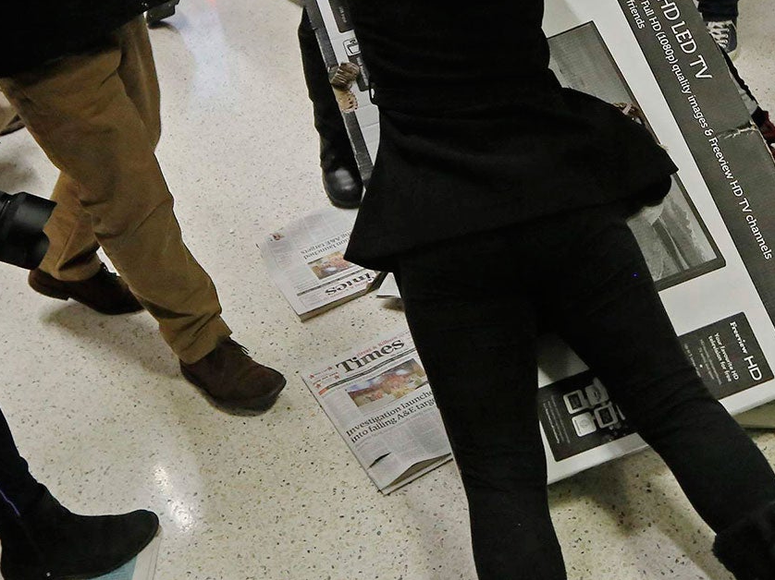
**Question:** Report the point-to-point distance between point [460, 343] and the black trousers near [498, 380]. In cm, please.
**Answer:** 8 centimeters

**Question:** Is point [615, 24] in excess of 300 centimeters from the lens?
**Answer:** No

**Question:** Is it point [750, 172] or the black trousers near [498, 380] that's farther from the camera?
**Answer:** Point [750, 172]

